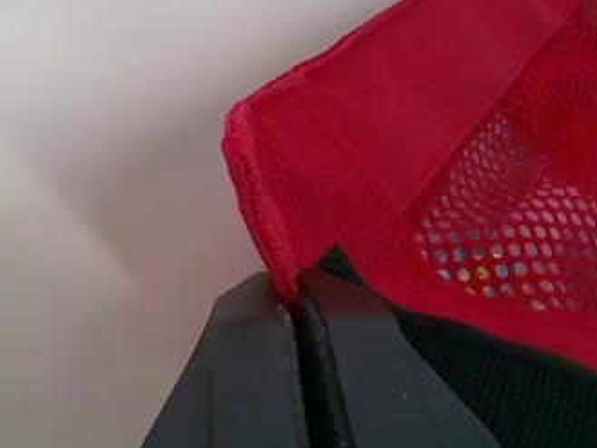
Input: Range to the point at x=530, y=282?
Output: 14.7 centimeters.
Input: Give me the depth of the point at x=561, y=269.
Output: 15.6 centimeters.
Input: which is deeper the point at x=396, y=224 or the point at x=583, y=136
Output: The point at x=583, y=136.
Input: In this picture, how far from the camera is the point at x=44, y=69?
Output: 13.1 centimeters.
Input: The point at x=365, y=441 and the point at x=37, y=131: which of them is farther from the lens?
Output: The point at x=37, y=131.
Input: Please compute the straight-line distance between the point at x=583, y=136 and the point at x=37, y=131.
Output: 14.3 centimeters.
Input: How far apart, point to point, are the point at x=561, y=269 and the point at x=365, y=441?
Output: 10.5 centimeters.
